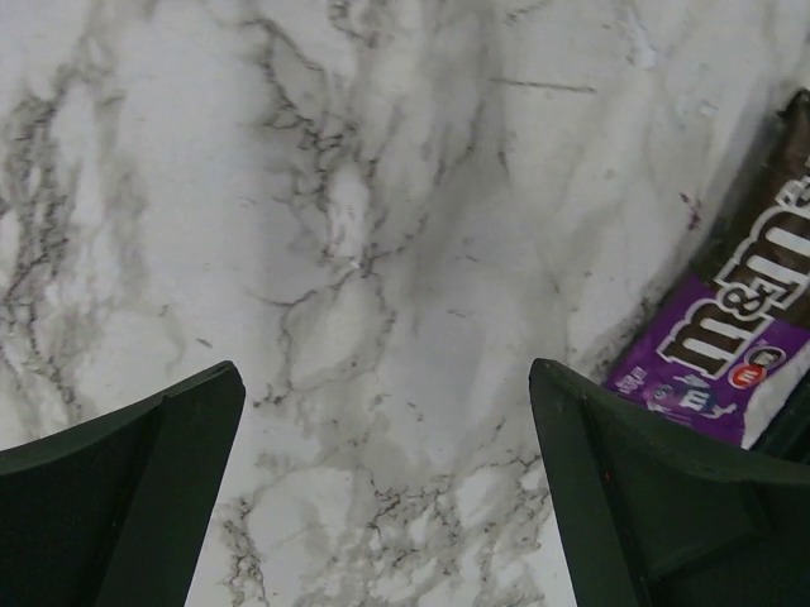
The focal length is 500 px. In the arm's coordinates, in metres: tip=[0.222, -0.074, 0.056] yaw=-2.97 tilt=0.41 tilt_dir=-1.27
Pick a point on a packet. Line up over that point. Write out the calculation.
Packet: at (718, 361)
Going straight down, the gripper lands at: (396, 306)
Error right in the picture ≈ 0.114 m
Error up in the picture ≈ -0.010 m
Picture right, in the arm's axes = (cos(yaw), sin(yaw)) = (cos(-2.97), sin(-2.97)) = (-0.985, -0.171)
Picture up, in the arm's axes = (-sin(yaw), cos(yaw)) = (0.171, -0.985)
Move = error right × picture right + error up × picture up = 0.114 × (-0.985, -0.171) + (-0.010) × (0.171, -0.985) = (-0.114, -0.010) m
New position = tip + move = (0.222, -0.074) + (-0.114, -0.010) = (0.108, -0.084) m
Distance to move = √((-0.114)² + (-0.010)²) = 0.114 m
Lined up before the move (within 0.02 m)? 0.114 ≥ 0.02, so no
